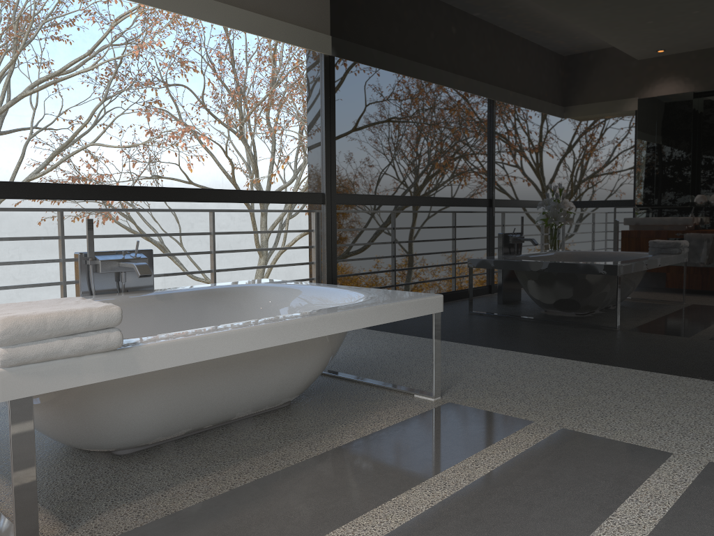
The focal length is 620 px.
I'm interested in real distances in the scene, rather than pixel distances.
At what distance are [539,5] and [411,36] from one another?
0.98 metres

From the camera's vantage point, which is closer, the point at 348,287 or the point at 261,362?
the point at 261,362

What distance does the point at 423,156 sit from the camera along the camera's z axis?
4423 mm

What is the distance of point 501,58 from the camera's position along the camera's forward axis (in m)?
3.97

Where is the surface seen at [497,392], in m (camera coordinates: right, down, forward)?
(0.70, 0.65, 3.08)

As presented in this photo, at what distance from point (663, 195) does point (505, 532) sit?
2.36m

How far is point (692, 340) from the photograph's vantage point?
332 centimetres

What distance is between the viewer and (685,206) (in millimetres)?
3302

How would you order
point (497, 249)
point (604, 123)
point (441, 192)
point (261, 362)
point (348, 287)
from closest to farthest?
point (261, 362), point (348, 287), point (604, 123), point (497, 249), point (441, 192)

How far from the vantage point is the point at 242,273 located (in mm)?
6090

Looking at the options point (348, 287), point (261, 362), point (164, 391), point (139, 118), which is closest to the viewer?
point (164, 391)

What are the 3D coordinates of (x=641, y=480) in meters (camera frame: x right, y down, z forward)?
(0.94, 0.72, 2.04)

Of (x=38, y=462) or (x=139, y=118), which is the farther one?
(x=139, y=118)

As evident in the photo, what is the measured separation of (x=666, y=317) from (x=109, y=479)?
2.89 m

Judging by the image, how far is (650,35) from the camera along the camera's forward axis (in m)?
3.37

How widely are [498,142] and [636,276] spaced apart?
121cm

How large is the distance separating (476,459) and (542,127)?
7.61 feet

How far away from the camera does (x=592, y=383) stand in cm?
324

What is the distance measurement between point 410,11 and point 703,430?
3.29m

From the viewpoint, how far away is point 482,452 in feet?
7.53

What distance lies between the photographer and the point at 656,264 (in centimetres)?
342

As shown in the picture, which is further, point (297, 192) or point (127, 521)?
point (297, 192)

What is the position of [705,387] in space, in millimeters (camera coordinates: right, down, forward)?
(1772, 639, 3140)
